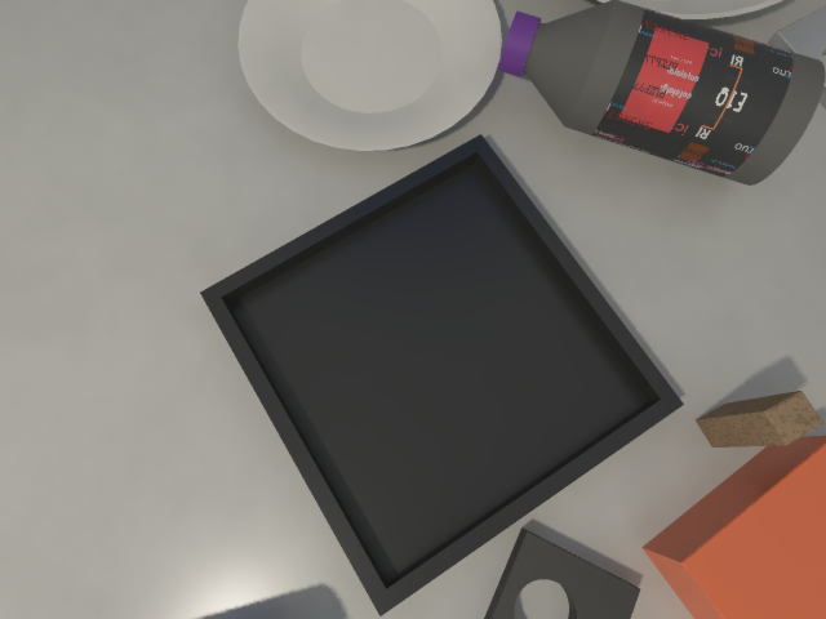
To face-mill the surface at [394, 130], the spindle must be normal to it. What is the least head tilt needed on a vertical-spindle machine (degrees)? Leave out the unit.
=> 24
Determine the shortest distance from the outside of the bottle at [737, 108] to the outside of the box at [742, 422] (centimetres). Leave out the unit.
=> 11
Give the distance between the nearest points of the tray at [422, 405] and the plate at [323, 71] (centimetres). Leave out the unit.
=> 1
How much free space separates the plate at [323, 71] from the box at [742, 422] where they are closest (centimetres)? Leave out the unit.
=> 20
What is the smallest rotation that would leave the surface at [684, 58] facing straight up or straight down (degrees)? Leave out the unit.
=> 14
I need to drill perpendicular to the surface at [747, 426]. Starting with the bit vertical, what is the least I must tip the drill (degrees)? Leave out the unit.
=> 90
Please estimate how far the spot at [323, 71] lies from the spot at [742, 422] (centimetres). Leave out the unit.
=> 28
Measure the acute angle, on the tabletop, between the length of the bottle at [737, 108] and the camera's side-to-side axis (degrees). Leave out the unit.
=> 20
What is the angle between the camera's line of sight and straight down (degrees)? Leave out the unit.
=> 15
